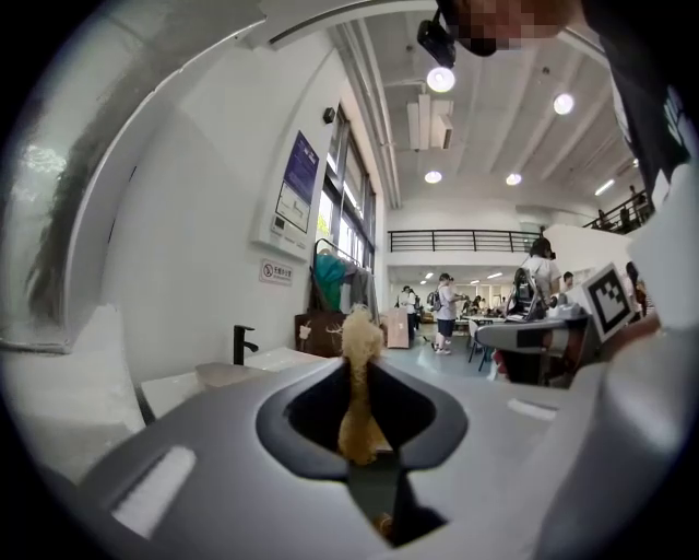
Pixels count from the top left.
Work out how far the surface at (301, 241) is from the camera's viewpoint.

approximately 1.02 metres

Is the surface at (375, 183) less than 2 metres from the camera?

nope

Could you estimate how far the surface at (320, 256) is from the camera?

approximately 1.25 metres

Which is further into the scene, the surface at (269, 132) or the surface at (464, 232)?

the surface at (464, 232)

